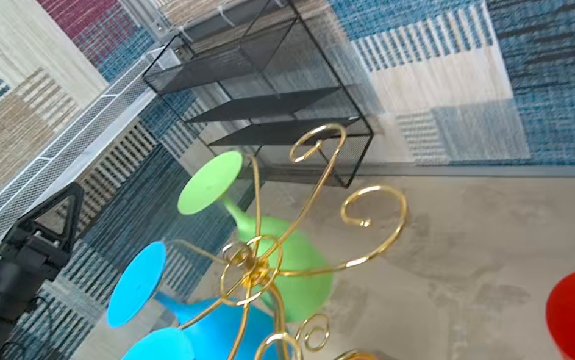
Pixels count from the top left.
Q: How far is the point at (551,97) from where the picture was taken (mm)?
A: Its depth is about 564mm.
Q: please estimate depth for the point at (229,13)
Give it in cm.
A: Close to 70.5cm.
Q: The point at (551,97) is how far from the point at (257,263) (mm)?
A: ~490mm
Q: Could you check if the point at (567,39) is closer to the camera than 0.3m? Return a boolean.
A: False
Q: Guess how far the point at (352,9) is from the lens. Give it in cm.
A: About 62.9cm.
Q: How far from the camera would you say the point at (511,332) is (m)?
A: It's about 0.491m away.
